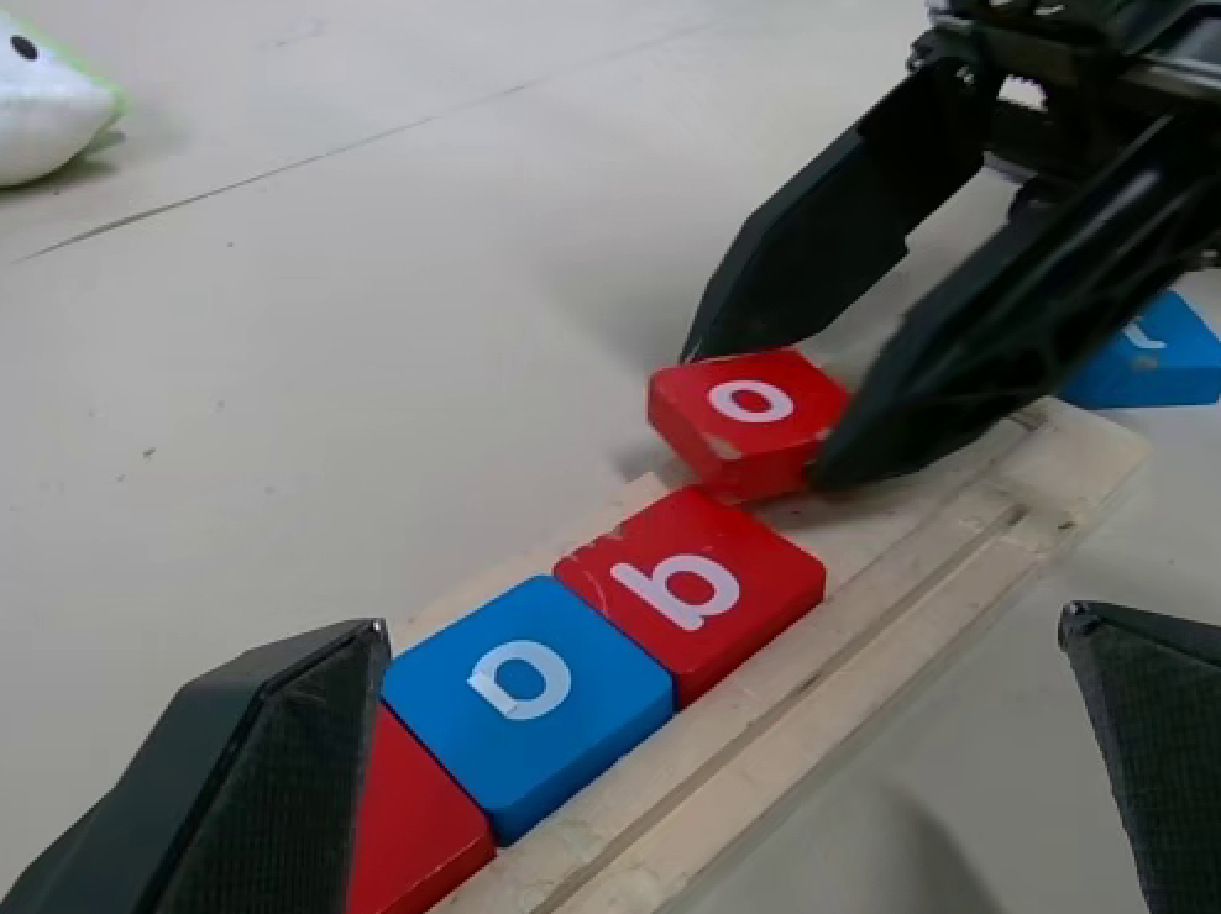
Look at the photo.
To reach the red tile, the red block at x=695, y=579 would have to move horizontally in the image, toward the left.
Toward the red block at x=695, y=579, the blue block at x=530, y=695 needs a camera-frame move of 2.3 cm right, 1.6 cm up and 1.5 cm forward.
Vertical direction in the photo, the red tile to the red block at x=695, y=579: up.
